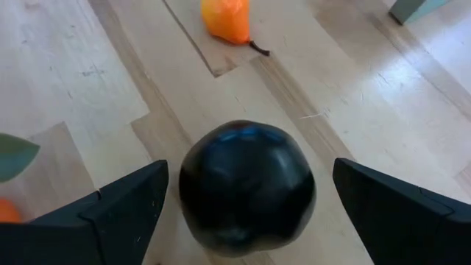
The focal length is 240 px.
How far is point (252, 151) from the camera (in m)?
0.086
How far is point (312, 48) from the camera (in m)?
0.163
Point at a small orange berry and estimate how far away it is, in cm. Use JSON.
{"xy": [226, 18], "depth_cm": 14.1}
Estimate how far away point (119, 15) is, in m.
0.160
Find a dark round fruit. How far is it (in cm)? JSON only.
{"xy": [246, 187], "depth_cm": 8.2}
